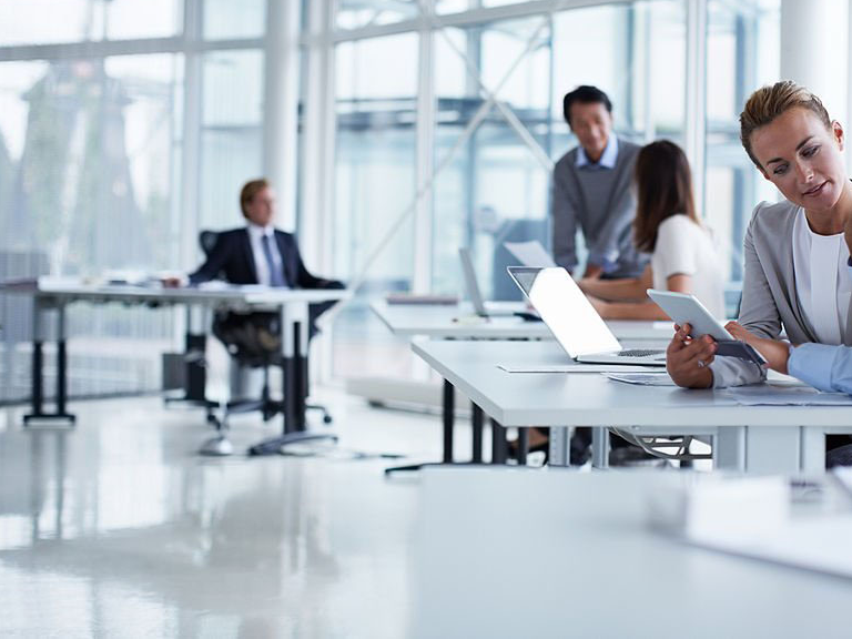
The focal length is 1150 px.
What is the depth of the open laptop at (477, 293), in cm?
427.7
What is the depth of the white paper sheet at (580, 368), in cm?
224.8
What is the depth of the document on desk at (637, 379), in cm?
209.8
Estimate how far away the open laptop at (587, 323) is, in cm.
248.8
